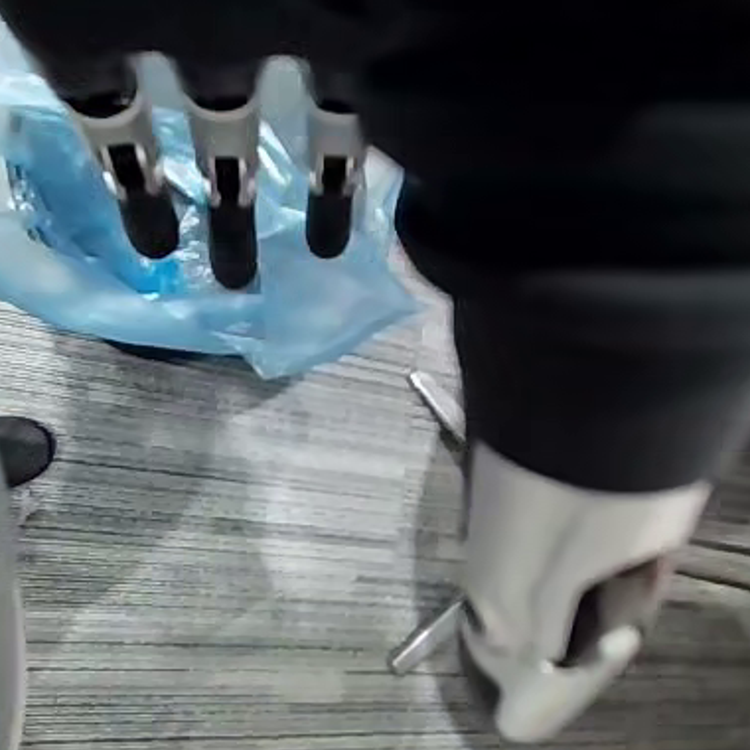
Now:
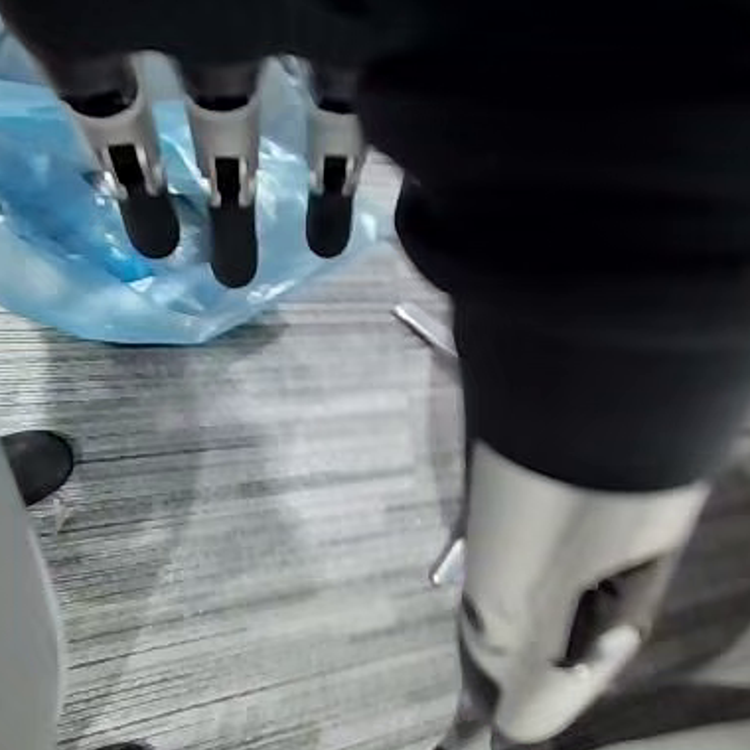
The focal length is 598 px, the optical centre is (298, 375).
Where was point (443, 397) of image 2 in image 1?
[440, 474]
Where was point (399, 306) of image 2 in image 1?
[415, 374]
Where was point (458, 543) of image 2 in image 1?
[427, 629]
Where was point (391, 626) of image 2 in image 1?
[337, 703]
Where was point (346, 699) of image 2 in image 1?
out of view
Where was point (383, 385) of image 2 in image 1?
[382, 450]
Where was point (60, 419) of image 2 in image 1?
[49, 412]
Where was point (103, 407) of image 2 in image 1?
[95, 410]
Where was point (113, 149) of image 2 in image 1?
on the gripper
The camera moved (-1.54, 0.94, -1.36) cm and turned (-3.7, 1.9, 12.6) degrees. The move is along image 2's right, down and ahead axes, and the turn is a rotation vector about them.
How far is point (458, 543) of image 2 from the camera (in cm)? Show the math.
In image 1: (427, 629)
Lens distortion: small
Corrected for the turn = (427, 629) rotated by (3.7, -1.9, -12.6) degrees = (450, 552)
Shift in y = 552 - 543 = 9 px, too small to triangulate
Depth ≈ 69.1 cm
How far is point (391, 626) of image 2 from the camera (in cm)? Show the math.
In image 1: (337, 703)
Lens distortion: small
Corrected for the turn = (337, 703) rotated by (3.7, -1.9, -12.6) degrees = (380, 640)
Shift in y = 640 - 626 = 14 px
Pixels from centre = 640 - 375 = 265 px
Depth = (focal length × move down - pixels from centre × move ahead) / shift = (598 × 0.94 - 265 × (-1.36)) / 14 = (562.12 - (-360.4)) / 14 = 922.52 / 14 = 65.9 cm
